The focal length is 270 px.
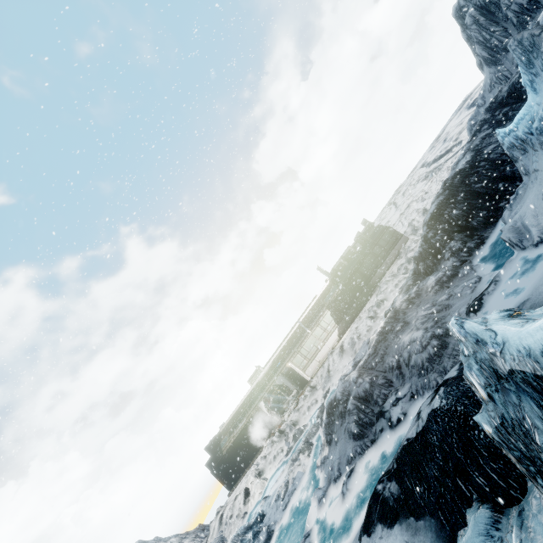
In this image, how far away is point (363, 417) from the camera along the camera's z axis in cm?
1137

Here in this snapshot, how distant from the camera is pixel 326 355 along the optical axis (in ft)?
93.4

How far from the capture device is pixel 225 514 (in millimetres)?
23578

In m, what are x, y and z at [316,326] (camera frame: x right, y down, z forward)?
(4.77, 5.86, 29.06)

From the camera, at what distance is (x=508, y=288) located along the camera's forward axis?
9422 millimetres

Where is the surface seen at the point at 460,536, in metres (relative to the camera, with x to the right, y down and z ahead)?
(3.17, 4.45, 4.55)

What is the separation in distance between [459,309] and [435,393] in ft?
18.2

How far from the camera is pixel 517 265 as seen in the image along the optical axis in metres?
9.88

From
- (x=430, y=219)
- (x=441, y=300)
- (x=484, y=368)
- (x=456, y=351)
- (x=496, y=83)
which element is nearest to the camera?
(x=484, y=368)

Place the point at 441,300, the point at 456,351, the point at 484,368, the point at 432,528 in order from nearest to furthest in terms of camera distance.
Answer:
the point at 484,368 < the point at 432,528 < the point at 456,351 < the point at 441,300

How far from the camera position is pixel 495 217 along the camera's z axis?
45.9ft

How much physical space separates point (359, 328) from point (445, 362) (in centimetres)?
1475

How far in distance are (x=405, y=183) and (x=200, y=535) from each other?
200 ft

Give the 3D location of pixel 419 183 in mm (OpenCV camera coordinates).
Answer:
(23636, -14019, 43344)

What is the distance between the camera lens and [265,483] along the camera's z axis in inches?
847

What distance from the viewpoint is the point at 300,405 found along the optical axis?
2483 cm

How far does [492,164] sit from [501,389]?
19078 mm

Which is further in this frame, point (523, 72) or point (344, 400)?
point (344, 400)

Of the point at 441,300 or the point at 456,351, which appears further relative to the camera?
the point at 441,300

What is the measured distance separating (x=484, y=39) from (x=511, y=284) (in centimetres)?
2781

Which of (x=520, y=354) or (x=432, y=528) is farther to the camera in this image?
(x=432, y=528)

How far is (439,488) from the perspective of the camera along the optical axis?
559 centimetres

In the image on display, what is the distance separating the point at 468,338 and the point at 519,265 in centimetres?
1004
